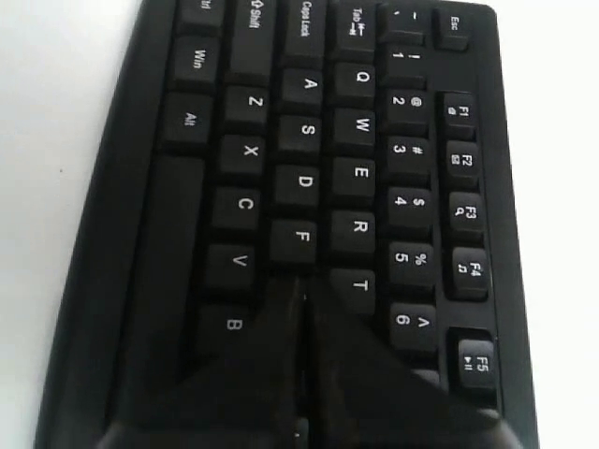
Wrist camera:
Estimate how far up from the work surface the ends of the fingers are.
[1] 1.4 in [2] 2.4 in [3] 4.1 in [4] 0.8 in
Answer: 1
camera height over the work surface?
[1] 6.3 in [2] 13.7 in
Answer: 1
